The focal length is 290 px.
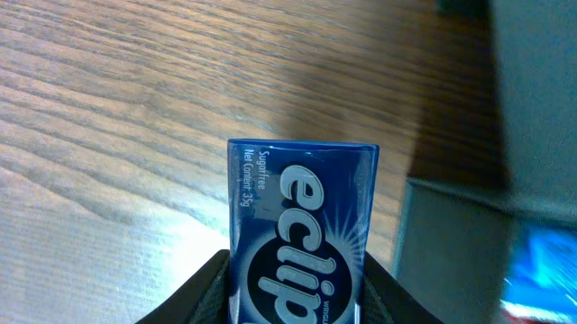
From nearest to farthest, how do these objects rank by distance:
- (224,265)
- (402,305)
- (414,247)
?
1. (402,305)
2. (224,265)
3. (414,247)

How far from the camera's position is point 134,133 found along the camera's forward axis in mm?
166

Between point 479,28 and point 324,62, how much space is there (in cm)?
8.7

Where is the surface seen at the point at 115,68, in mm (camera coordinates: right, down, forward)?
(-99, -53, 164)

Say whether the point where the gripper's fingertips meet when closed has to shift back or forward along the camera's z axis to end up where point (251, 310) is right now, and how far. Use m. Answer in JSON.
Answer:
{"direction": "back", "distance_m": 0.020}

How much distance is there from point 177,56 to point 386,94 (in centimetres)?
11.8

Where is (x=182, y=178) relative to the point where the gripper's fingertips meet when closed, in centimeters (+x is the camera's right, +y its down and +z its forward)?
(-6.1, -2.5, 7.2)

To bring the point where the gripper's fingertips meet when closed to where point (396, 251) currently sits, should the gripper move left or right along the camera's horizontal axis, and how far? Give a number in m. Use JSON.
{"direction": "right", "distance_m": 0.062}

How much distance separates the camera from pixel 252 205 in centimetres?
7.3

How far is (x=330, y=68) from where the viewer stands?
162 millimetres

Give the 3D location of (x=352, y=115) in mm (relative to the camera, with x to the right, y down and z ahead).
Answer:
(34, -26, 164)

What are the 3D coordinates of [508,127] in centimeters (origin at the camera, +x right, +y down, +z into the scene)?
(12.3, -2.0, 16.3)

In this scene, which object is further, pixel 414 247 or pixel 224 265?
pixel 414 247

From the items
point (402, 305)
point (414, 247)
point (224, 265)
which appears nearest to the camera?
point (402, 305)

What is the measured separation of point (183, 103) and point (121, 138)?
0.041m

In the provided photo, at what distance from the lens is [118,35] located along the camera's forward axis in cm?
16.2

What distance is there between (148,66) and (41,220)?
11.2 centimetres

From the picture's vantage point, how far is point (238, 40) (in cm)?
16.2

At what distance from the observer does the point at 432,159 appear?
16.5 centimetres

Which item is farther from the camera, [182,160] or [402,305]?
[182,160]

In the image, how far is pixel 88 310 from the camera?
174mm

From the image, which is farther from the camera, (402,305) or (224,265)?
(224,265)

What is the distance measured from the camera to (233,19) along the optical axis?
0.528 ft

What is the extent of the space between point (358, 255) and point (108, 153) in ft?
0.512

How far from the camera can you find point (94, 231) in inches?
6.72

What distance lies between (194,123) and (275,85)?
0.051 metres

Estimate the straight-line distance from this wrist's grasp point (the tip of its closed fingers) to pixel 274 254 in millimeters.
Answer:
24
